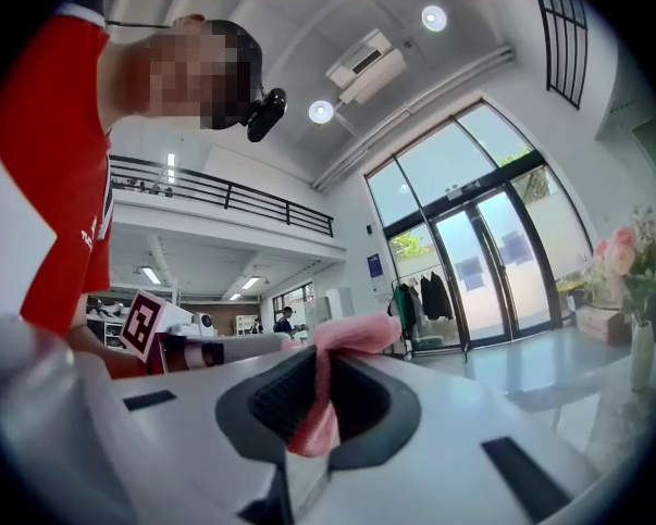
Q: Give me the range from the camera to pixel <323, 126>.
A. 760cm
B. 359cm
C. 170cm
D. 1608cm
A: B. 359cm
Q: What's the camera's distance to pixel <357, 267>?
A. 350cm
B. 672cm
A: A. 350cm
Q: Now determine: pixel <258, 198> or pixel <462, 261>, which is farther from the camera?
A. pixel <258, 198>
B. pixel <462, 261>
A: A. pixel <258, 198>
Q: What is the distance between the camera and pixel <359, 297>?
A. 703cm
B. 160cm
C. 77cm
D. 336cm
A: D. 336cm
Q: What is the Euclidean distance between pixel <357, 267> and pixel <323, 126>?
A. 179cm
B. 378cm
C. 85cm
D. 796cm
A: B. 378cm
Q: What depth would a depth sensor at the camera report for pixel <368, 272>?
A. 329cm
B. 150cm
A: A. 329cm
